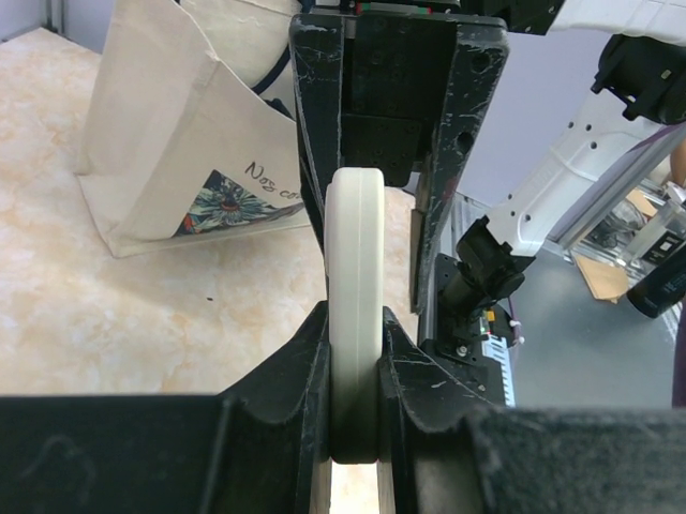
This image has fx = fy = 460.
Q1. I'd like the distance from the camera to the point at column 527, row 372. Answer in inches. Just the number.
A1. 25.1

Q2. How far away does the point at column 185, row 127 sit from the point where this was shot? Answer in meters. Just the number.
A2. 0.429

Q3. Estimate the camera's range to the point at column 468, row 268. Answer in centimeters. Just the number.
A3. 60.4

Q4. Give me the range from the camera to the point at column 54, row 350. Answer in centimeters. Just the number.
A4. 42.4

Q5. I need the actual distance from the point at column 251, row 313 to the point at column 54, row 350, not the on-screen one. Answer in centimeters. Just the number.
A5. 19.5

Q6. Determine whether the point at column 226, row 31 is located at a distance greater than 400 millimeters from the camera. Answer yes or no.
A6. Yes

